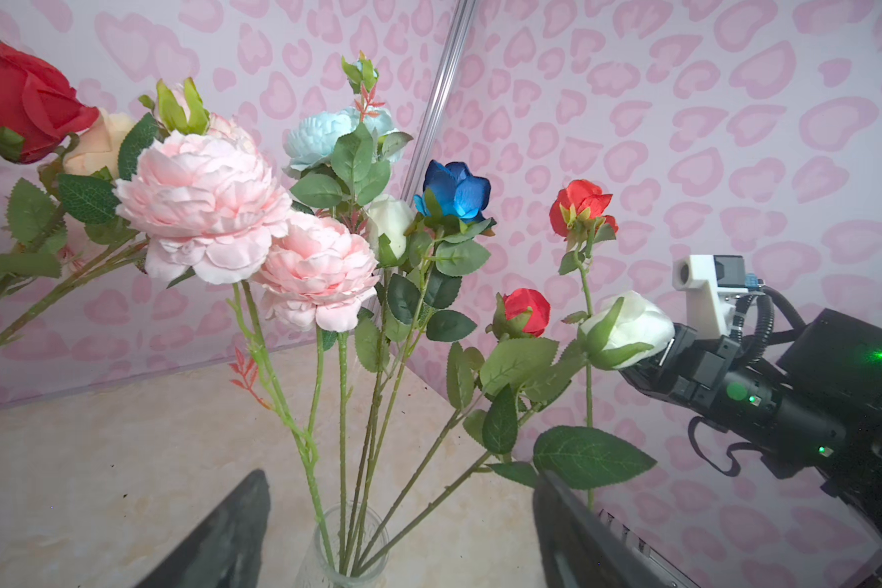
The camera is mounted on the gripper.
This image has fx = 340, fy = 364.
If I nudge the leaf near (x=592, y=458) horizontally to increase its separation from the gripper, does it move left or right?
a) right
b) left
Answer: a
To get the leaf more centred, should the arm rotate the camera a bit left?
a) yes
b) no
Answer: b
